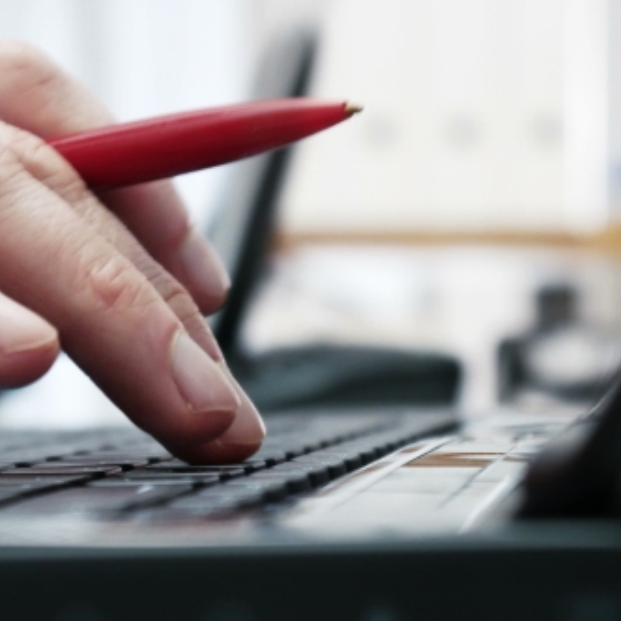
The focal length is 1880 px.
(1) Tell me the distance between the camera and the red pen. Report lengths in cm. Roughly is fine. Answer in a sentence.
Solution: That's 35 cm.
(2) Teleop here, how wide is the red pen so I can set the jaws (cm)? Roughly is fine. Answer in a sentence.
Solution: That'd be about 1 cm.
